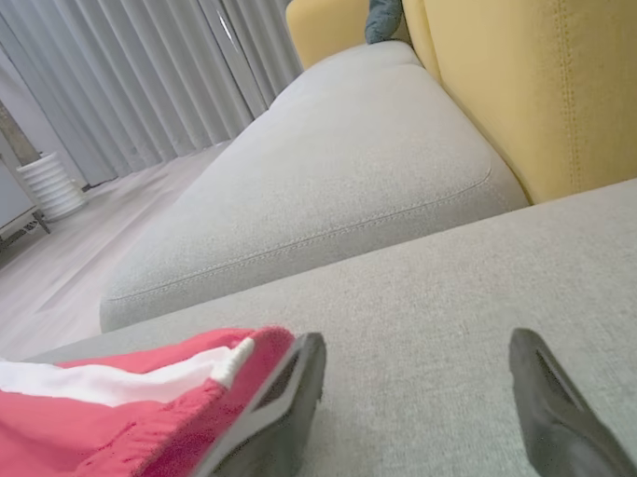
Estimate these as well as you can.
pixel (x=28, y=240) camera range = 3162 mm
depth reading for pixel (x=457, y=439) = 155 mm
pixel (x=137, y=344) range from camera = 349 mm
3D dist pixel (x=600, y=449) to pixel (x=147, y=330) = 357 mm
